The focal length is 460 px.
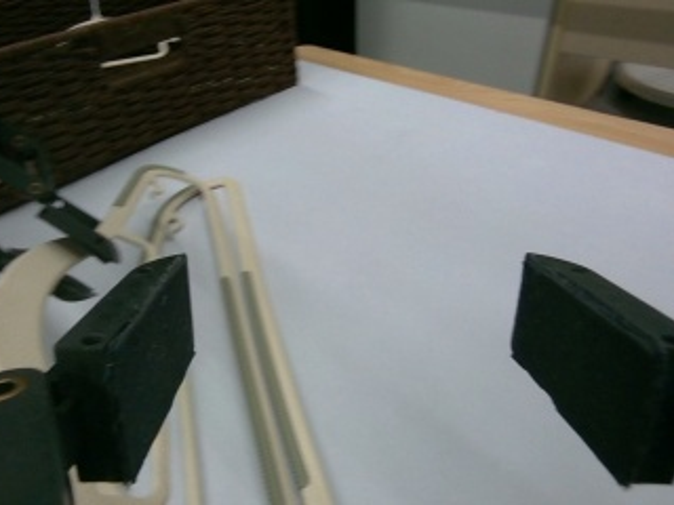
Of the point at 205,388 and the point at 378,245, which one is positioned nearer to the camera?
the point at 205,388

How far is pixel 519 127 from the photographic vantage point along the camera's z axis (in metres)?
0.439

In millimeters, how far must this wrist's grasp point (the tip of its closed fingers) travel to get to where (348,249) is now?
211

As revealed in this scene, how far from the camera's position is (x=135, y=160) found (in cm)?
44.0

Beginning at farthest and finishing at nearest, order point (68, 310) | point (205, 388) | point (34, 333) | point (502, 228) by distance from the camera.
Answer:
point (502, 228), point (68, 310), point (205, 388), point (34, 333)

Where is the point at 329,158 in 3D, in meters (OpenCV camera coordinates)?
(-0.007, -0.086, 0.421)

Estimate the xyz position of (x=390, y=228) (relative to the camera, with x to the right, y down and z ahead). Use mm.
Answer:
(39, -18, 338)

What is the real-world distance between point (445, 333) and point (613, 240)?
142 millimetres

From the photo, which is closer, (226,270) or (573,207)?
(226,270)

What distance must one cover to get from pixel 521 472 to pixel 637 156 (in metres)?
0.301

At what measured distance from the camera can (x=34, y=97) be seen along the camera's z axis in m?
0.363

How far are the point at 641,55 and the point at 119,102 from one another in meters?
1.377

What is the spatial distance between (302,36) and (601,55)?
883mm

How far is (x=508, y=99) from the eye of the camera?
0.529 meters

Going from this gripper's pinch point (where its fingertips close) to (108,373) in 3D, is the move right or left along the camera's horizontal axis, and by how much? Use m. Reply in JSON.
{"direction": "left", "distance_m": 0.038}

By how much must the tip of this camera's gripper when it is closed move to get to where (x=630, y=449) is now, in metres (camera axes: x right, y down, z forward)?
(0.044, 0.025, -0.037)

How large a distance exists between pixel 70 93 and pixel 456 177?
0.336m

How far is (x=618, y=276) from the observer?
28.7 cm

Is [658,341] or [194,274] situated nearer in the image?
[658,341]

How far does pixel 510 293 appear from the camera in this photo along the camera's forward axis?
0.926ft

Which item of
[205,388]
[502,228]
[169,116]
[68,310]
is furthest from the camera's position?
[169,116]

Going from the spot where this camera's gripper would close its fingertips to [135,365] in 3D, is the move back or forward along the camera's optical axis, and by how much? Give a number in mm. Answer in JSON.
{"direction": "back", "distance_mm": 36}

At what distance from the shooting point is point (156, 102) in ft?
1.446

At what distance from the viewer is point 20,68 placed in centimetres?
34.7

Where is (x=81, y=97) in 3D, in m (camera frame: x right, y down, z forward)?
(-0.225, -0.136, 0.388)

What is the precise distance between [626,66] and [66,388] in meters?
2.043

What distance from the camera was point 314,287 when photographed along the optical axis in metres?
0.298
